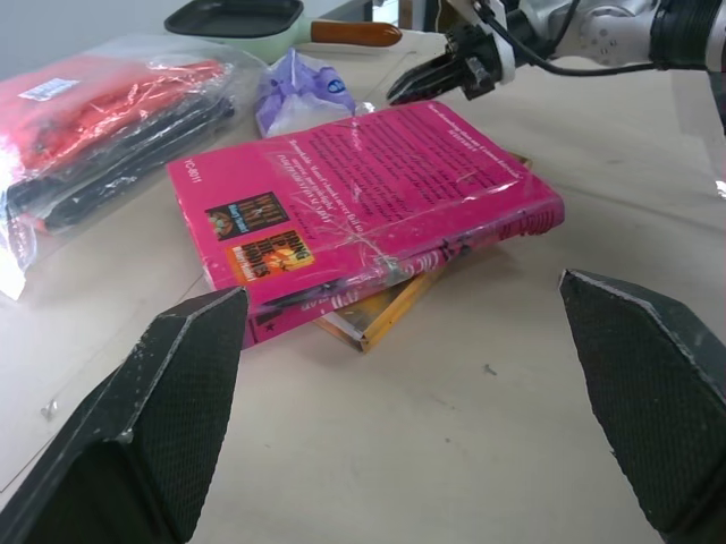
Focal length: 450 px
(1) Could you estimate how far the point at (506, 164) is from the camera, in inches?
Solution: Somewhere near 12.2 inches.
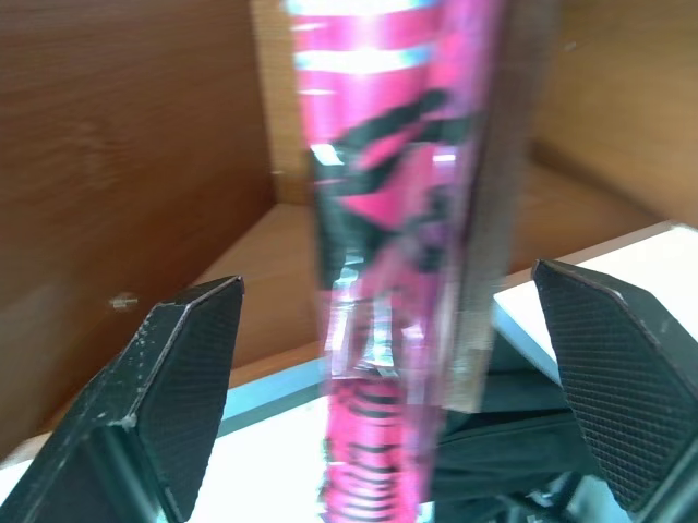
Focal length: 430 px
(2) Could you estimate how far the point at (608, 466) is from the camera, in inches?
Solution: Somewhere near 3.0 inches.
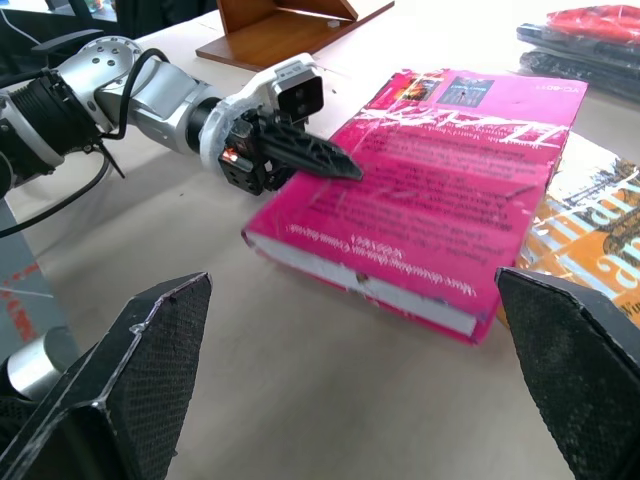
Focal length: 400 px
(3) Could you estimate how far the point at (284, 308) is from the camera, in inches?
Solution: Somewhere near 9.1 inches.
